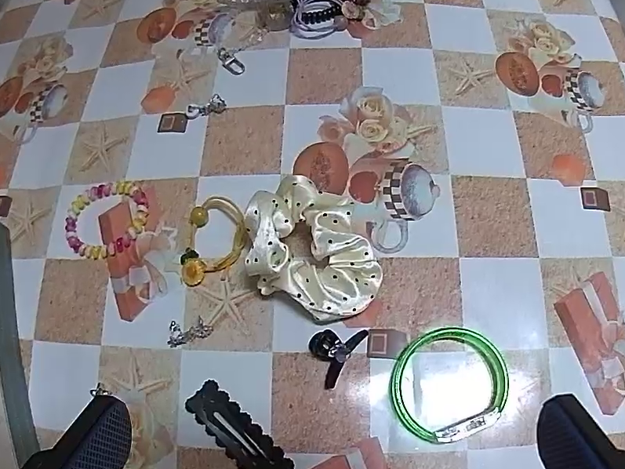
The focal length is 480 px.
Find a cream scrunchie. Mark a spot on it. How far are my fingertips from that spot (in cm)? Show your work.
Where the fingertips would meet: at (336, 396), depth: about 12.9 cm
Cream scrunchie: at (334, 289), depth: about 31.0 cm
Ahead = object depth - fingertip depth = 31.0 - 12.9 = 18.1 cm
Right of the fingertips: about 0.0 cm
Down from the fingertips: about -2.0 cm
Straight-line distance = sqrt(ahead^2 + right^2 + down^2) = sqrt(18.1^2 + 0.0^2 + (-2.0)^2) = 18.2 cm
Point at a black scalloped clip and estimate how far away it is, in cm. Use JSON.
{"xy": [212, 405], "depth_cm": 30.3}
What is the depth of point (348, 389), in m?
0.310
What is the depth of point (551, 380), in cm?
30.6
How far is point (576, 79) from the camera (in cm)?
38.7
